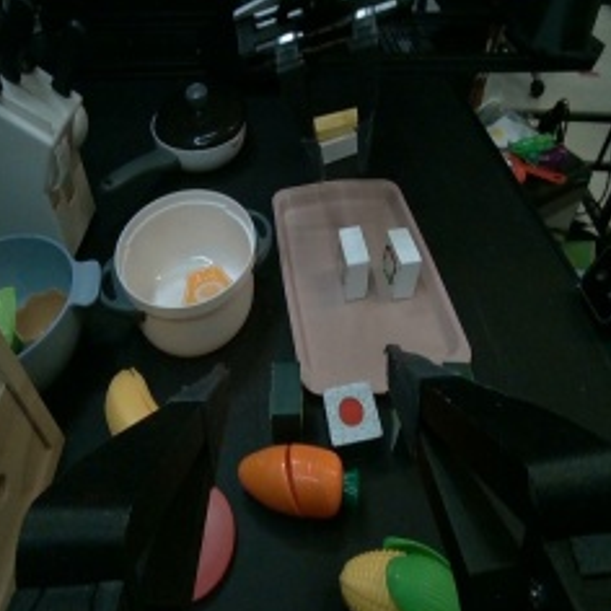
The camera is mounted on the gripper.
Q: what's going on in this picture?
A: a dark gripper is reaching over a black tabletop with toy food, a pink tray holding small white blocks, and some pots and bowls.
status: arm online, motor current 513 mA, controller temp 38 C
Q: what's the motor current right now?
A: 513 mA
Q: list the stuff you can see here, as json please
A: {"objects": ["pink tray", "white blocks", "cream pot", "small pan with a lid", "blue bowl", "toy carrot", "toy corn", "yellow banana-like toy", "dark gripper fingers"]}
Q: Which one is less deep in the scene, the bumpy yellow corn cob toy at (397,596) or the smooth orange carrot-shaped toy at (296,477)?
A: Looks like the bumpy yellow corn cob toy.
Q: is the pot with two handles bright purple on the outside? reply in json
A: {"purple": false, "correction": "the pot is cream colored"}
